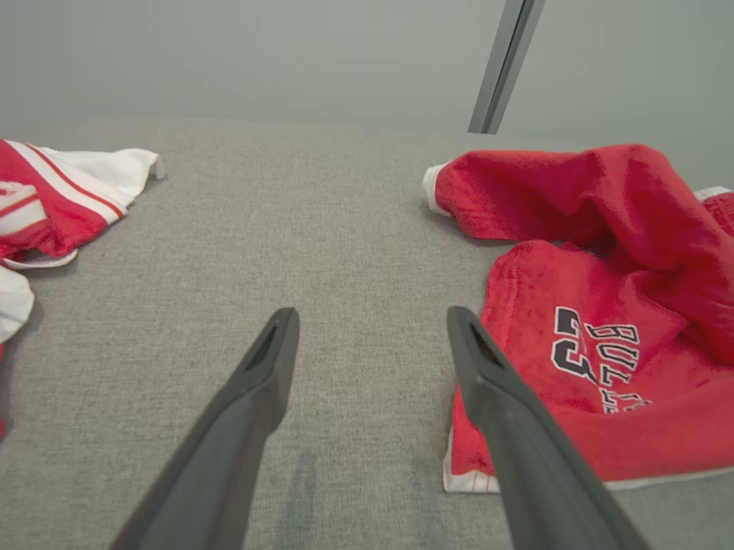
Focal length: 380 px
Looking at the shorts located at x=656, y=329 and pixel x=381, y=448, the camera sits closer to pixel x=381, y=448.
